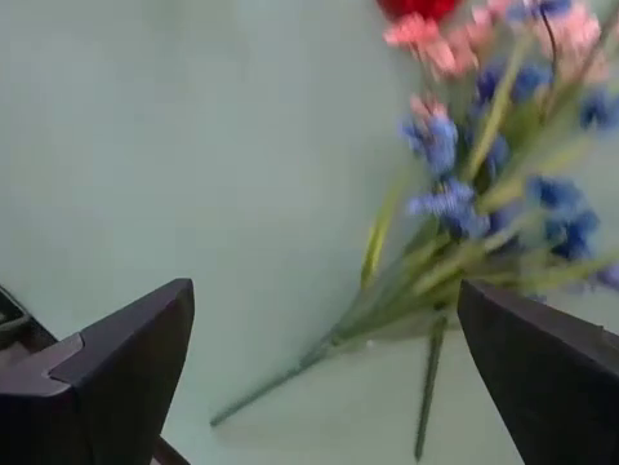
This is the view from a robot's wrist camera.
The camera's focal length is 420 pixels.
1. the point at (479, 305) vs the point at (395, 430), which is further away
point at (395, 430)
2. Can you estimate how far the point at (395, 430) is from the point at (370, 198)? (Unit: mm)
170
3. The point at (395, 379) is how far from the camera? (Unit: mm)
304
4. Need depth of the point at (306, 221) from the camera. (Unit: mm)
310
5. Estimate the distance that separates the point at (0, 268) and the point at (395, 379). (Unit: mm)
328
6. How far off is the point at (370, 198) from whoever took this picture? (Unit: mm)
305
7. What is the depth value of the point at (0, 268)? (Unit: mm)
336
